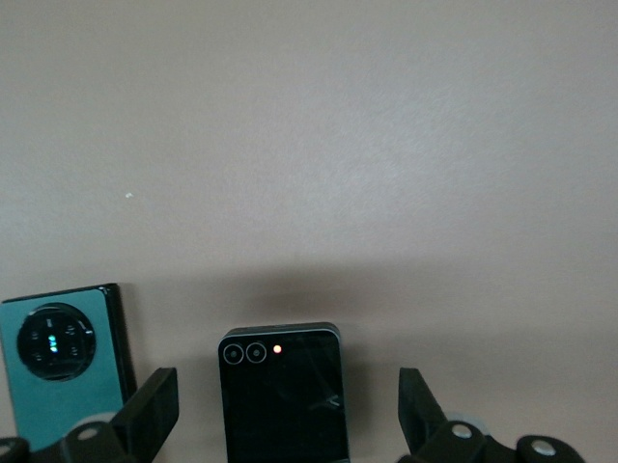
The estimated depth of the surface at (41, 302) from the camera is 9 inches.
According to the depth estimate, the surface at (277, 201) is 9 inches from the camera.
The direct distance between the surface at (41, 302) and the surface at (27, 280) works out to 1 inch.
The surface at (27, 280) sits 9 inches from the camera.
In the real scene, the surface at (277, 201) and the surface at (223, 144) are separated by 2 inches, point to point.
